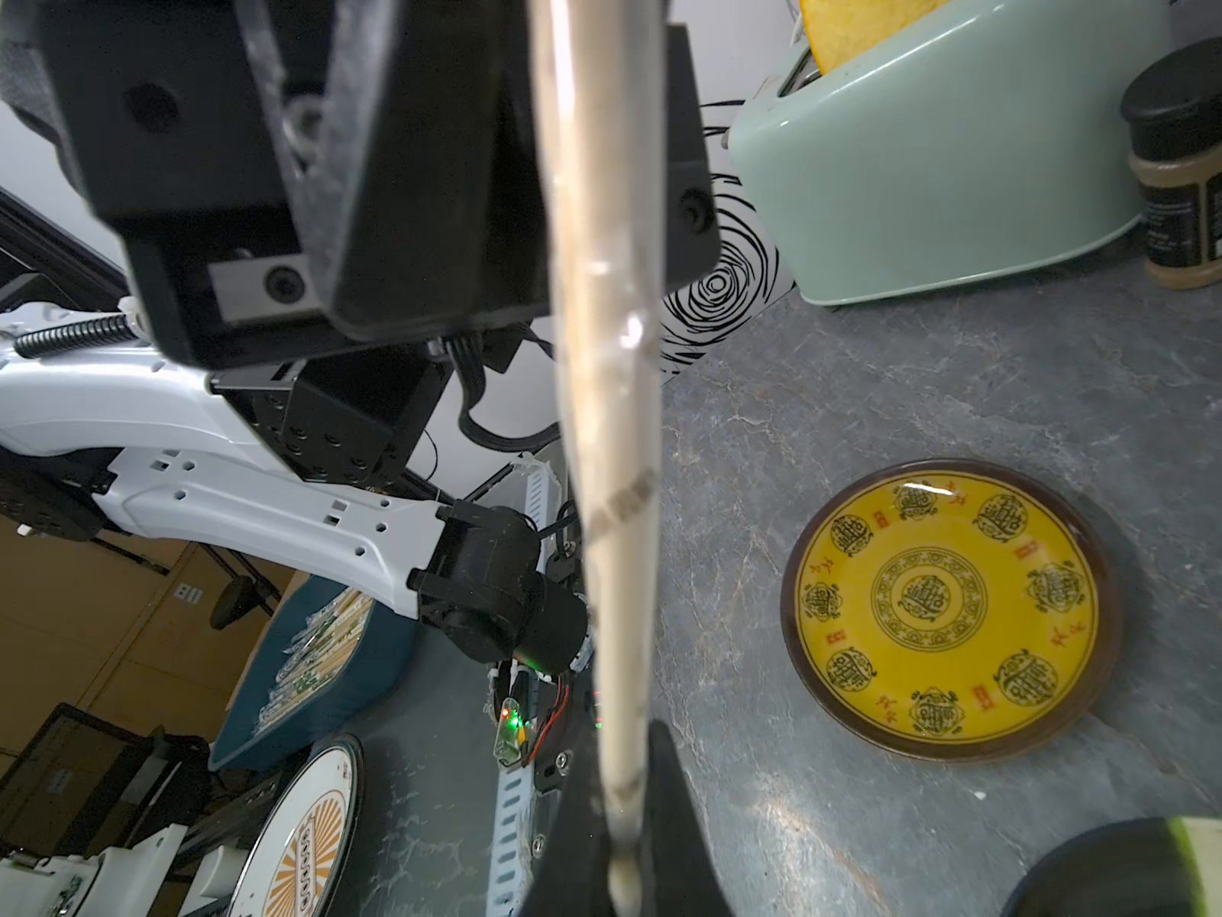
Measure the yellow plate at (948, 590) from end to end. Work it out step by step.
True span ≈ 14.3 cm
Edge pixels: (919, 462), (978, 758)
Span in pixels = sqrt((978 - 919)^2 + (758 - 462)^2) = 302 px
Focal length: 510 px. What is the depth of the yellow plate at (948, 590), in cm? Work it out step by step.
Depth = focal length * true span / span in pixels = 510 * 14.3 / 302 = 24.1 cm
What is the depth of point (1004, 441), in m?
0.292
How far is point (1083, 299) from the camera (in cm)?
30.6
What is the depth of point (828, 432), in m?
0.380
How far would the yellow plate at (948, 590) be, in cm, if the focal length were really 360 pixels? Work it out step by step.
Depth = focal length * true span / span in pixels = 360 * 14.3 / 302 = 17.0 cm
